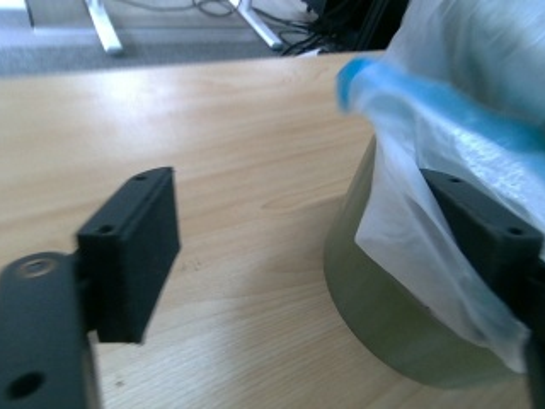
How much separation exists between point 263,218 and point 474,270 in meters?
0.224

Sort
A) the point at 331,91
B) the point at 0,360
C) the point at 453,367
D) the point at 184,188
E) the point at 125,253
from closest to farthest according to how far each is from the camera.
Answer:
the point at 0,360 < the point at 125,253 < the point at 453,367 < the point at 184,188 < the point at 331,91

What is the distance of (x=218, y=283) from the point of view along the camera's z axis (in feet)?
0.833

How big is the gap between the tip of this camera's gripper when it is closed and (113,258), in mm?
53

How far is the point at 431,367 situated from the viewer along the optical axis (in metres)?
0.223

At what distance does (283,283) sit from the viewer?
0.267 m

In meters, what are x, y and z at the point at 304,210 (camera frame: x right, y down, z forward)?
(0.027, 0.005, 0.318)

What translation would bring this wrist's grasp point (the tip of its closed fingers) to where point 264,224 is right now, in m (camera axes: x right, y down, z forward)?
(-0.011, 0.020, 0.191)

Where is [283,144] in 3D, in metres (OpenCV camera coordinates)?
(0.011, -0.060, 0.368)

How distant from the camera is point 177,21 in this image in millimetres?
1757

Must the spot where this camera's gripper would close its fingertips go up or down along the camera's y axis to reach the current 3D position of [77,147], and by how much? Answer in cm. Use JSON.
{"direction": "up", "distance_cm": 4.2}

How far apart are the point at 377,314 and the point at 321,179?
0.154 m

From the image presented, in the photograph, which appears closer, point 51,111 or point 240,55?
point 51,111

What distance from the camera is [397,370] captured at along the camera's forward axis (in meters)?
0.244

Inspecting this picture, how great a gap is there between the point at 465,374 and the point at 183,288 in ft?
0.593

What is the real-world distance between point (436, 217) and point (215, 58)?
1.694 meters

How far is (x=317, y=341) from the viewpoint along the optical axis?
0.805 ft

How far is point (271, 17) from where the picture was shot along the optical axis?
2.033 metres

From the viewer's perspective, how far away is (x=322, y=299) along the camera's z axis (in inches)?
10.52

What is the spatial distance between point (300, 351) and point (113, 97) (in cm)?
28.3

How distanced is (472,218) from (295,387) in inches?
7.12

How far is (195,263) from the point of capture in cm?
26.0

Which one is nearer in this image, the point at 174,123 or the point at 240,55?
the point at 174,123

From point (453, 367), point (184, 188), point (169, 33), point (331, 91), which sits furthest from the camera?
point (169, 33)

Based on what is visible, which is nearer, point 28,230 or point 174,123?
point 28,230

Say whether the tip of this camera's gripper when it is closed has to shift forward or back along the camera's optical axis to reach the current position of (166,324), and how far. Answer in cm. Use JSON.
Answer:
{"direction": "forward", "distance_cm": 12.0}

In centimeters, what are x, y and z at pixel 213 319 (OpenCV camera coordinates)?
(-3.8, 7.4, 23.7)
